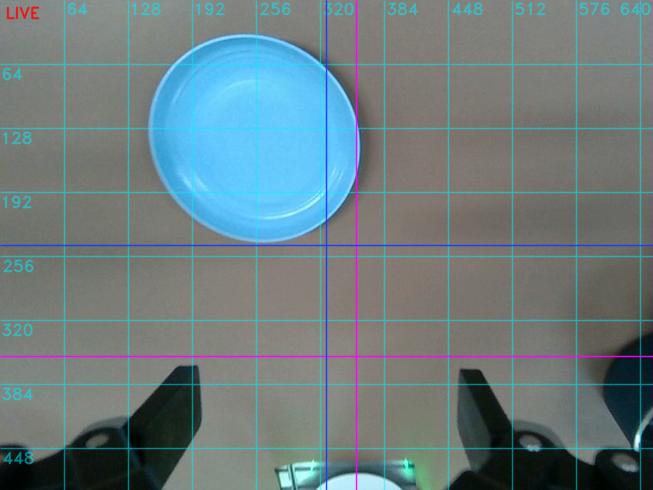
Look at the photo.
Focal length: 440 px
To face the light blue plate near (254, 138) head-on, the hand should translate 9.3 centimeters left and 10.7 centimeters up.
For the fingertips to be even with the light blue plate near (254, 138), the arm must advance 28.4 centimeters.
